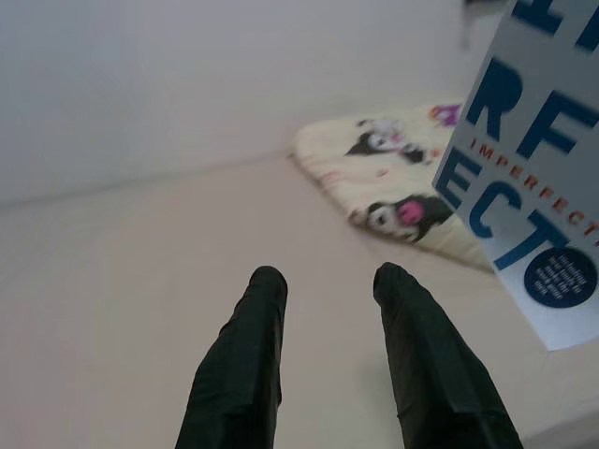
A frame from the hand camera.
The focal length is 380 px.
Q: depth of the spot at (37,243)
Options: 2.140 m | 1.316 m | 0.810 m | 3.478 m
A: 0.810 m
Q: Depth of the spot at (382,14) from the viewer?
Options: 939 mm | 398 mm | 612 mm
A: 939 mm
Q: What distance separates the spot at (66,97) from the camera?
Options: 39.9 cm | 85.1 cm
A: 85.1 cm
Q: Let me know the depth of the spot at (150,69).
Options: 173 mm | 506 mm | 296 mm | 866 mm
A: 866 mm
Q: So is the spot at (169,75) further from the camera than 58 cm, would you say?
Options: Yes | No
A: Yes
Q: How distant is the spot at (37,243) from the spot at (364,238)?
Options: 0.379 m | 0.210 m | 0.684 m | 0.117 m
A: 0.684 m
